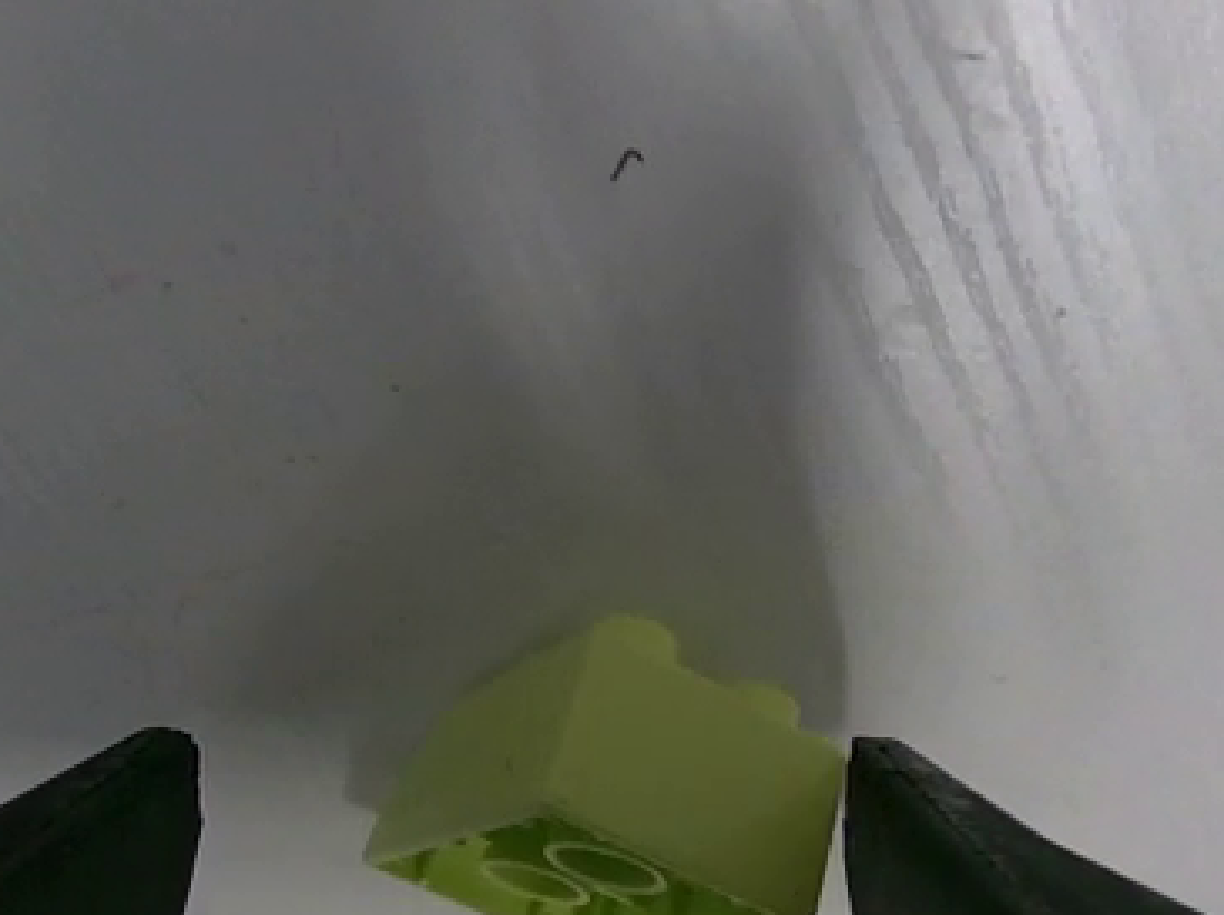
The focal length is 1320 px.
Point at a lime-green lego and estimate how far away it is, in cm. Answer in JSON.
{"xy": [612, 802], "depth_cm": 12.8}
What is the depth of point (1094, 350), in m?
0.132
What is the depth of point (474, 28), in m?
0.114
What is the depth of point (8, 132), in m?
0.117
